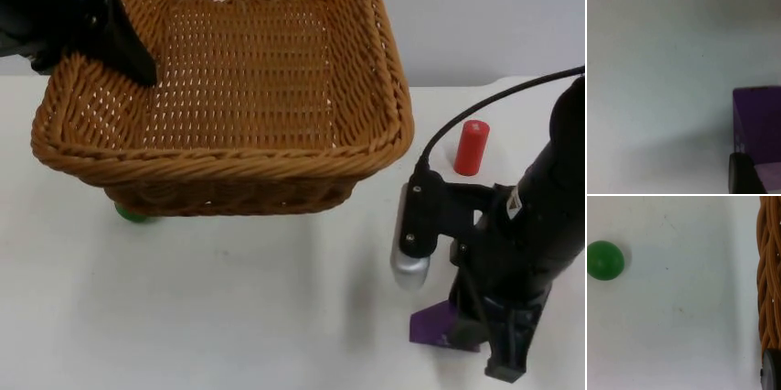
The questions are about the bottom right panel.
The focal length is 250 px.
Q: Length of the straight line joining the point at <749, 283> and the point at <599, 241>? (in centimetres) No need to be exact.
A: 22 cm
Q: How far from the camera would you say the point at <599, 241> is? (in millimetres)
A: 276 mm
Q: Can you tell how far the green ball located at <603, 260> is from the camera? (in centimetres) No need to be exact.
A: 27 cm
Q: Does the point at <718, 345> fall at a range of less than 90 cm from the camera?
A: Yep
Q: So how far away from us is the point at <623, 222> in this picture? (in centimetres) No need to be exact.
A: 32 cm
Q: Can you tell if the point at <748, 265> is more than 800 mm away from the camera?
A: Nope
